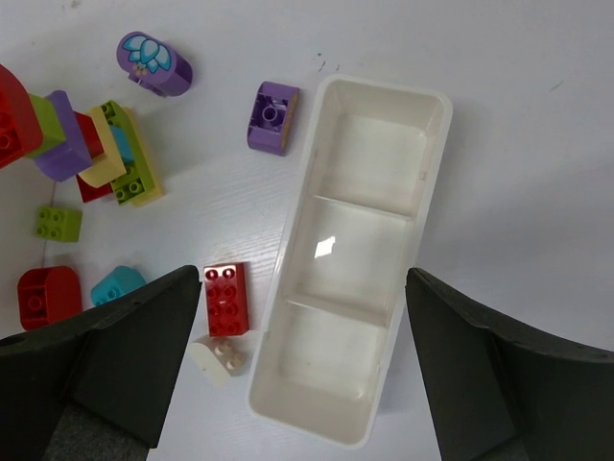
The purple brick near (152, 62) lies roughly 28.8 centimetres from the fingertips.
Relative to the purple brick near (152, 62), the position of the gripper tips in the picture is lower.
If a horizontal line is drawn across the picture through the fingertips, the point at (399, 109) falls above it.
